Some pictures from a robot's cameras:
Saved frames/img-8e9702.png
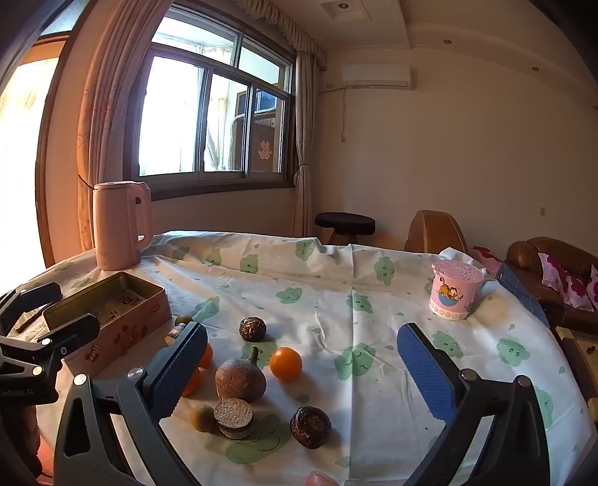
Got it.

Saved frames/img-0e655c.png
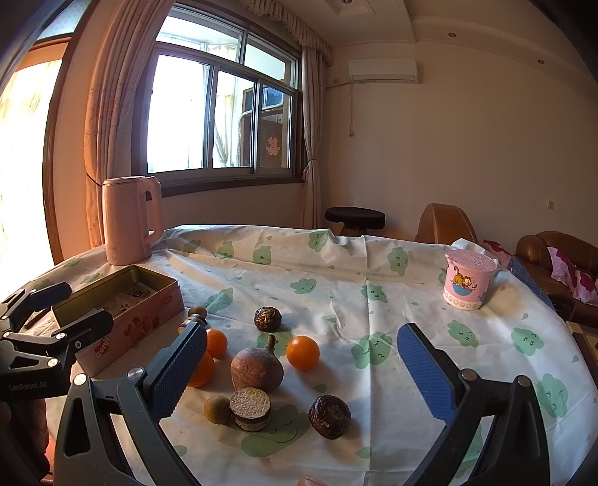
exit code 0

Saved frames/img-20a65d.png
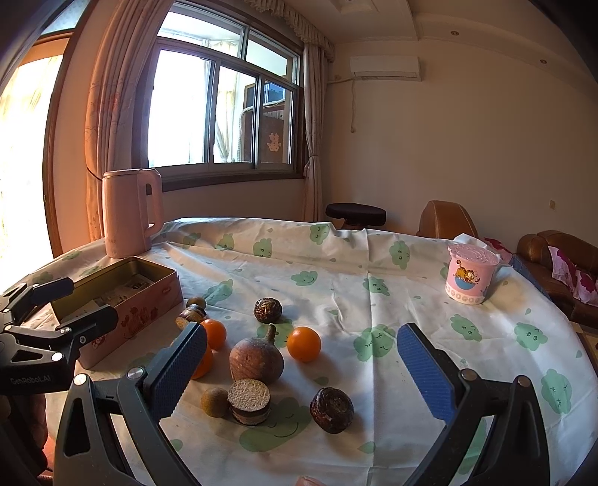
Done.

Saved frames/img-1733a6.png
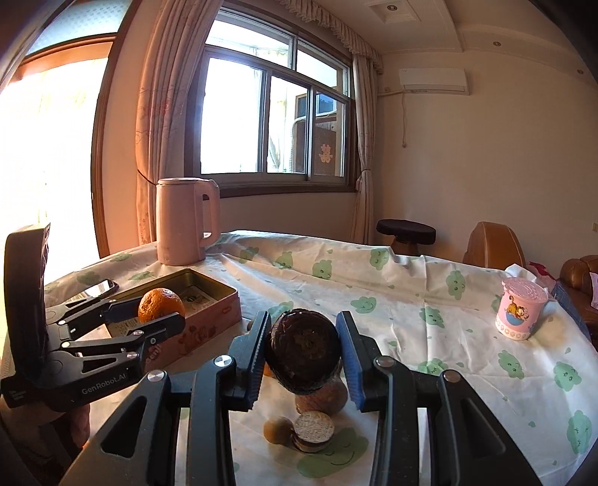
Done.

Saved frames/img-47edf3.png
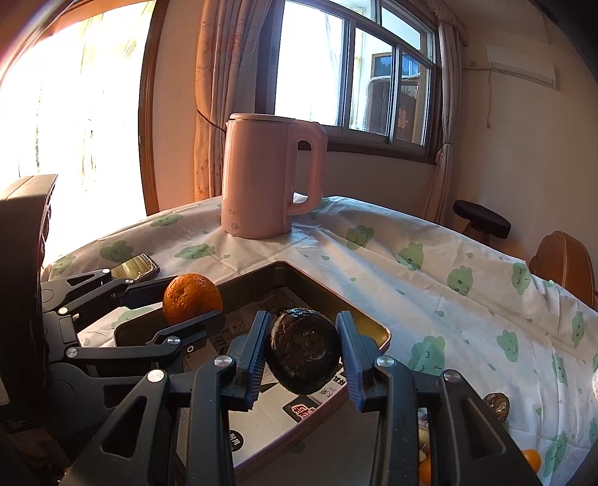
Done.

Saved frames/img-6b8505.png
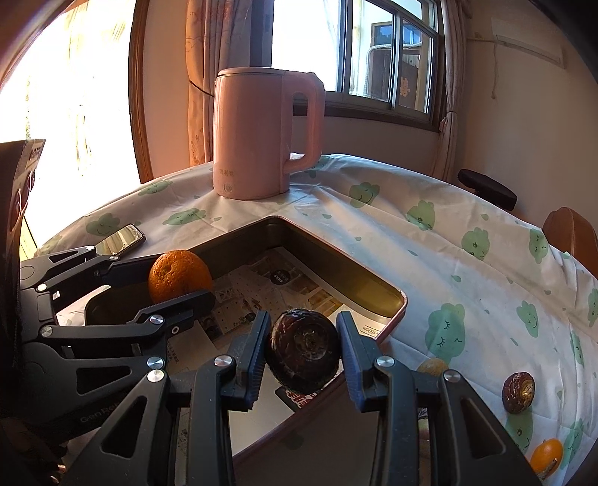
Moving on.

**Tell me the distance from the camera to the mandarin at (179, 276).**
12.7 cm.

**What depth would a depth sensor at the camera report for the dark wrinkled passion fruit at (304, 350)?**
9.4 cm.

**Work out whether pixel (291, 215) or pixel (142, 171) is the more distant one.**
The more distant is pixel (142, 171).

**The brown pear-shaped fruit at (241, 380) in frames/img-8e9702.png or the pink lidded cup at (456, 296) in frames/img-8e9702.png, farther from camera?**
Looks like the pink lidded cup.

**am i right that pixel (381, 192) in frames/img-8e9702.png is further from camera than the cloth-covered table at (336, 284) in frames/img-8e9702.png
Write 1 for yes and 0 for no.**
1

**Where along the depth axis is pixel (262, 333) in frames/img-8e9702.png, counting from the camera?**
I'd estimate 28.8 cm.

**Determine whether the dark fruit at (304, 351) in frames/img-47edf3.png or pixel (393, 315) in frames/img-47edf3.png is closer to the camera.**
Going with the dark fruit at (304, 351) in frames/img-47edf3.png.

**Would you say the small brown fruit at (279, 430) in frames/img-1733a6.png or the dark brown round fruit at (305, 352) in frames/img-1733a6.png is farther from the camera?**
I think the small brown fruit.

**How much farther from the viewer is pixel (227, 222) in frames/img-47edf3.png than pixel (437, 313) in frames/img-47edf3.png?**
My estimate is 14.7 cm.

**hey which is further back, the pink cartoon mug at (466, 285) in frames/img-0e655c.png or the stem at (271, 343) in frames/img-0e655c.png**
The pink cartoon mug, I'd say.

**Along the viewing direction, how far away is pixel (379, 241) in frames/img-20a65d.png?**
Depth: 46.0 cm.

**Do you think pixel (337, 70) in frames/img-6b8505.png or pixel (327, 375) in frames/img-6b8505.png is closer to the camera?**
Pixel (327, 375) in frames/img-6b8505.png is closer.

